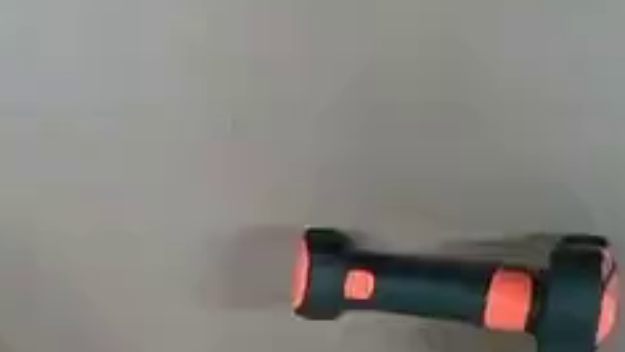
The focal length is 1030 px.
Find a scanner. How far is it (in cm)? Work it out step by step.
Pixel: (454, 292)
Edges: (292, 297), (617, 306)
Apparent span = sqrt((617 - 292)**2 + (306 - 297)**2) = 325 px
Real span ~ 17.2 cm
Distance = focal length * real span / apparent span = 1030 * 17.2 / 325 = 54.5 cm
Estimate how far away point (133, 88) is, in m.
0.606
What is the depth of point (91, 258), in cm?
62.4
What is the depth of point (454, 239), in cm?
61.5
